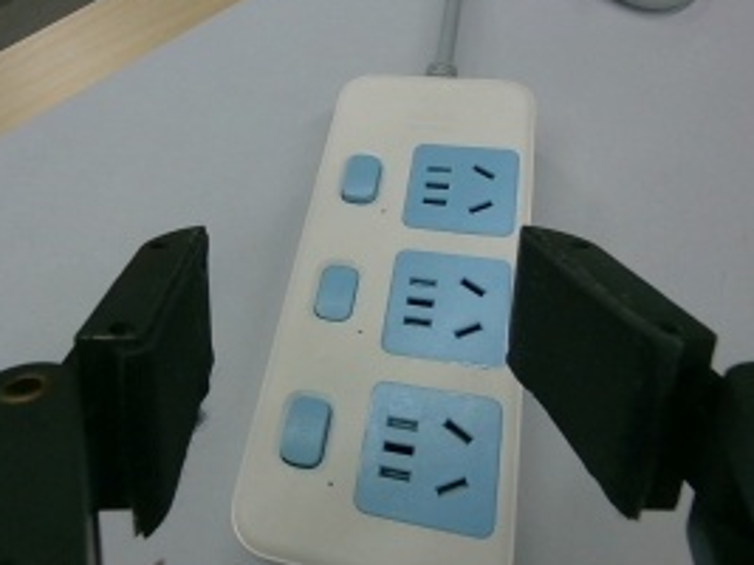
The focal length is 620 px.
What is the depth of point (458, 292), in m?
0.18
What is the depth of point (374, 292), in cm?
18.4
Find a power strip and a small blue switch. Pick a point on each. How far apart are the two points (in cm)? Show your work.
Power strip: pixel (377, 476), depth ~ 15.6 cm
Small blue switch: pixel (306, 419), depth ~ 16.4 cm
Difference across the image ~ 2.2 cm
Depth difference = 16.4 - 15.6 = 0.8 cm
Straight-line distance = sqrt(difference across the image**2 + depth difference**2) = sqrt(2.2**2 + 0.8**2) = 2.3 cm
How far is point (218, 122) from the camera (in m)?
0.28
